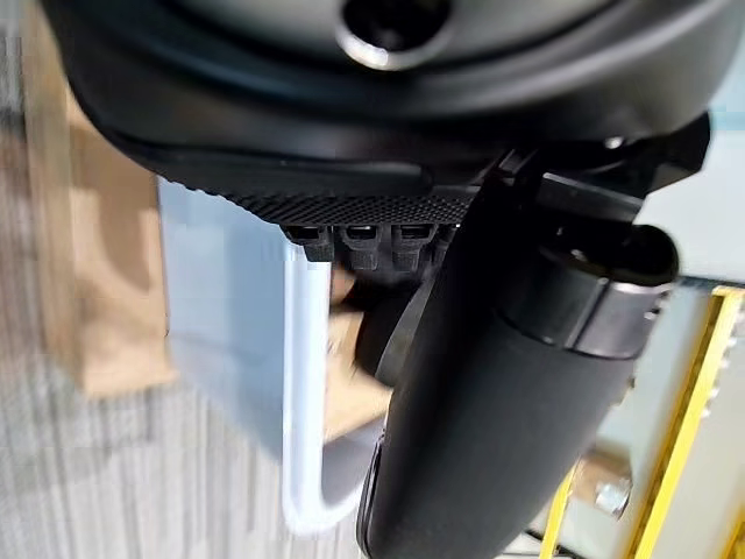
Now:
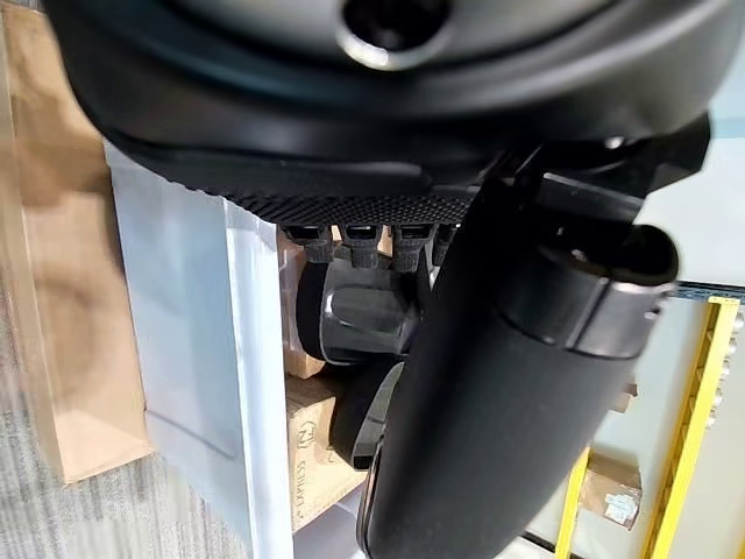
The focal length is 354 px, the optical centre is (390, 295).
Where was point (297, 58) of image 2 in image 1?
on the gripper
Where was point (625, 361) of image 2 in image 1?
on the gripper
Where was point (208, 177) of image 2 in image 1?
on the gripper
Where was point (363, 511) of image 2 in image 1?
on the gripper
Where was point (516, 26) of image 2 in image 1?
on the gripper
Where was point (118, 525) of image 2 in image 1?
[125, 464]
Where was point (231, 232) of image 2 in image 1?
hidden
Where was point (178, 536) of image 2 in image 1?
[183, 482]
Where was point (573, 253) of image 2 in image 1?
on the gripper
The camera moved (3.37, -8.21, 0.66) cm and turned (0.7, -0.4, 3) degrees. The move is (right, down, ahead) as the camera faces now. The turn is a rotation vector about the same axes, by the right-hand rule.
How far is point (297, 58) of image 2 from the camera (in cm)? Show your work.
In image 1: it moves with the camera, so can't triangulate
Depth ≈ 4.8 cm
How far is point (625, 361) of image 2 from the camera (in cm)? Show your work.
In image 1: it moves with the camera, so can't triangulate
Depth ≈ 6.0 cm
